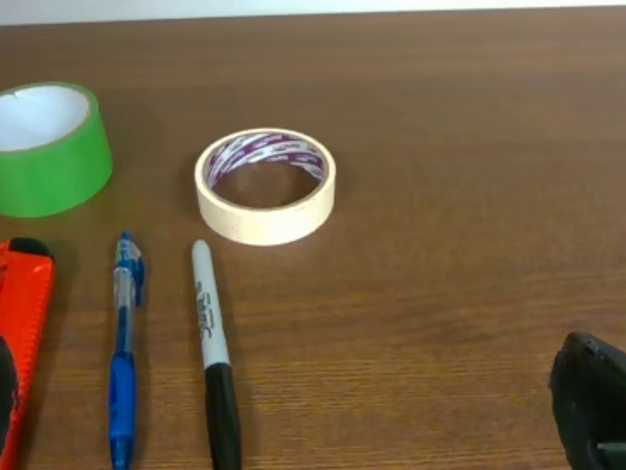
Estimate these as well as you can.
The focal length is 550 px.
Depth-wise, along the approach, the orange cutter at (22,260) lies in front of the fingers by 18 centimeters.
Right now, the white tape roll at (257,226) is 23 centimeters from the gripper tips.
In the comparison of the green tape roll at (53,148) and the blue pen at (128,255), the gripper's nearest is the blue pen.
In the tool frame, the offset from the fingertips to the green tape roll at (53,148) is 14 centimeters left, 6 centimeters down and 23 centimeters forward.
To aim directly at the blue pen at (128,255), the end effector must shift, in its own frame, down.
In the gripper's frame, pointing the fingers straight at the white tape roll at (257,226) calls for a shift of 2 centimeters left and 10 centimeters down.
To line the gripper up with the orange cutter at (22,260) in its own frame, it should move 15 centimeters left and 11 centimeters down.
